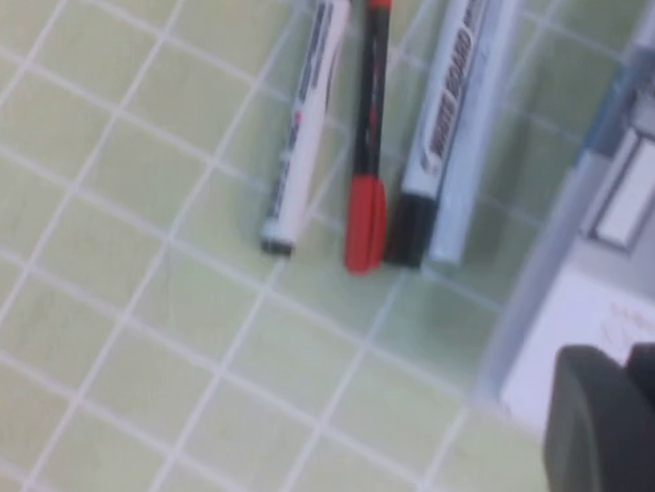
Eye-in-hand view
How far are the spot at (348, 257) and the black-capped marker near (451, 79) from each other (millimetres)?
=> 84 millimetres
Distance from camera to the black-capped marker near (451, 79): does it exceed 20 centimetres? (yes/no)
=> yes
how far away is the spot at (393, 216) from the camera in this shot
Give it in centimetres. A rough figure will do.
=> 34 centimetres
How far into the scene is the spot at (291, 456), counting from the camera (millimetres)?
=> 330 millimetres
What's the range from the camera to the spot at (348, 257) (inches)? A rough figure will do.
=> 13 inches
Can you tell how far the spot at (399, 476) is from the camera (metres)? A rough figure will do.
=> 0.33 metres
